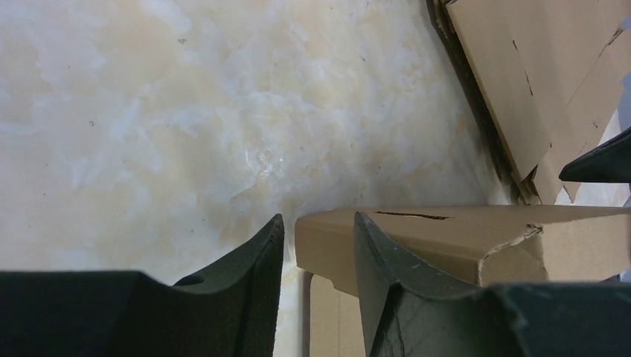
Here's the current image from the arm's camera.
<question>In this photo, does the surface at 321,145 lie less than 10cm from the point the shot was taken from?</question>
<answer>nope</answer>
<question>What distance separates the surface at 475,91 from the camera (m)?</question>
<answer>Roughly 0.322m from the viewpoint.</answer>
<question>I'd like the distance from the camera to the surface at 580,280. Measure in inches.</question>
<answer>It's roughly 5.2in from the lens.</answer>
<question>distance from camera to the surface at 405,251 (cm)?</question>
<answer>9.9cm.</answer>
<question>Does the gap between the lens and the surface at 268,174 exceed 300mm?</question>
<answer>nope</answer>
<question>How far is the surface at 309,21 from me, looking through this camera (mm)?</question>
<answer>That's 220mm.</answer>
